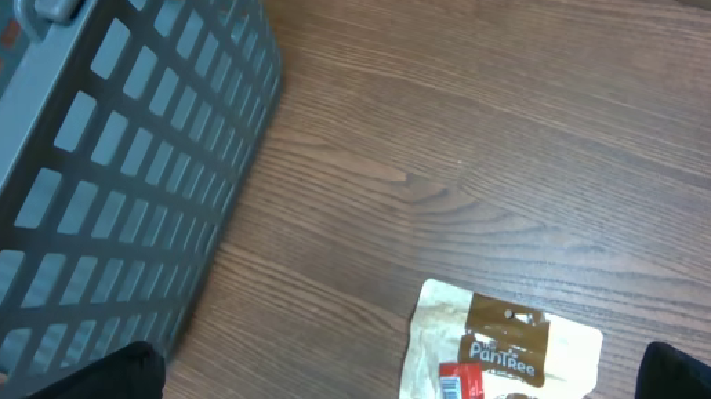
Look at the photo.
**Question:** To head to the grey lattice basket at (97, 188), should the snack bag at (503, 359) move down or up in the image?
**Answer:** up

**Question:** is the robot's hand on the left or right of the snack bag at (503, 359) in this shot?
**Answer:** left

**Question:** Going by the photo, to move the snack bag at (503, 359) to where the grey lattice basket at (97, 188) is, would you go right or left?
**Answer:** left

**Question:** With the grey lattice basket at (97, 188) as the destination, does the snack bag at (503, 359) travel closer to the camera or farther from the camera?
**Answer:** closer

